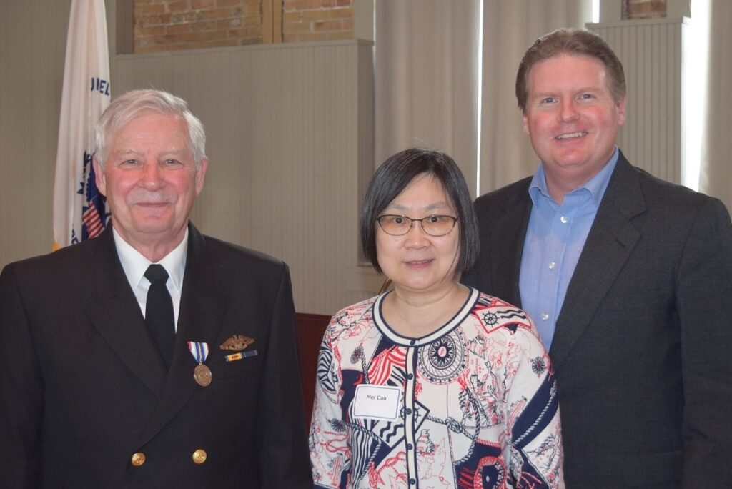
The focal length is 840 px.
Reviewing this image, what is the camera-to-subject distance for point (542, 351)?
176cm

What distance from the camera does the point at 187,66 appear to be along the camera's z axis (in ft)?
20.4

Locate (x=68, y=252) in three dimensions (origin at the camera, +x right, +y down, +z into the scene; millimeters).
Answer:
(-693, 19, 1962)

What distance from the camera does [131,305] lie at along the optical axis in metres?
1.86

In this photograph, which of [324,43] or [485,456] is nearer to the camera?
[485,456]

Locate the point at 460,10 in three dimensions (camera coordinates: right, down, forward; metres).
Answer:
(0.60, -1.50, 5.37)

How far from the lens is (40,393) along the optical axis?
1.82 meters

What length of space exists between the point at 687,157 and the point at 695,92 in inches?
14.3

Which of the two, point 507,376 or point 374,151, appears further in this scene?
point 374,151

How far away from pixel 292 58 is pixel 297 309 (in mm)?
1746

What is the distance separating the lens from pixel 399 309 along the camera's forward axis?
1.88 meters

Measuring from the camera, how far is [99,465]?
1793mm

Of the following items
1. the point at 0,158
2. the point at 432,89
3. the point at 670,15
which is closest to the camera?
the point at 670,15

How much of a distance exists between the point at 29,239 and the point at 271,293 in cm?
544

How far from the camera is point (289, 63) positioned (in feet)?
19.2

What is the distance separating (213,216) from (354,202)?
4.02ft

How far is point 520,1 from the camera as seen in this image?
5.15m

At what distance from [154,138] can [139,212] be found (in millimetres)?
173

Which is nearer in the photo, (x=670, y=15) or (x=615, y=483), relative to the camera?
(x=615, y=483)

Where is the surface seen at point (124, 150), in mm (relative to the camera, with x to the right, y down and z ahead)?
(-548, -213, 1909)

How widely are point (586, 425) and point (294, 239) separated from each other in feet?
13.4

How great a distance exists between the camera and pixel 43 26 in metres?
6.74

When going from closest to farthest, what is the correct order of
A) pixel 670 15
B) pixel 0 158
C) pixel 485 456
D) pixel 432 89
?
pixel 485 456 → pixel 670 15 → pixel 432 89 → pixel 0 158
